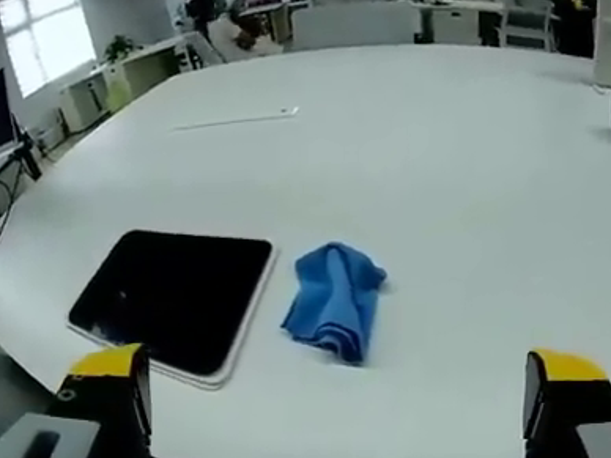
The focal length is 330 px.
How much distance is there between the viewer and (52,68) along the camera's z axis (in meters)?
3.19

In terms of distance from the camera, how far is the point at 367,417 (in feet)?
0.67

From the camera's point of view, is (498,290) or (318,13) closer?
(498,290)

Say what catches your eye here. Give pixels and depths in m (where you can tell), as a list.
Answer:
- mirror [175, 302]
- cloth [336, 298]: 0.255 m

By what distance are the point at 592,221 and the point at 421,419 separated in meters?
0.30

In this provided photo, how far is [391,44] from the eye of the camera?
1030 millimetres

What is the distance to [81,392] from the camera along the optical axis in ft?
0.23

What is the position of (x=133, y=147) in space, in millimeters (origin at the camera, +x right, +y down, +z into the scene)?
(-389, -177, 656)

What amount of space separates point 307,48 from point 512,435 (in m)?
1.29

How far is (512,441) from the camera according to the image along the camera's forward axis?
0.525 ft

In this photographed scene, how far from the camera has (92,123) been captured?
3.66 metres

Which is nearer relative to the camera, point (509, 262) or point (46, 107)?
point (509, 262)

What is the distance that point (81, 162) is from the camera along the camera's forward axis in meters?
0.67

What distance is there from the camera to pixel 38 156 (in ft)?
10.90

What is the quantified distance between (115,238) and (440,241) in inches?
16.15

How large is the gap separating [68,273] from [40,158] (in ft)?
14.74

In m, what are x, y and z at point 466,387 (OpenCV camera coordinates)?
(0.115, 0.118, 0.201)

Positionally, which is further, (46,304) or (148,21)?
(148,21)
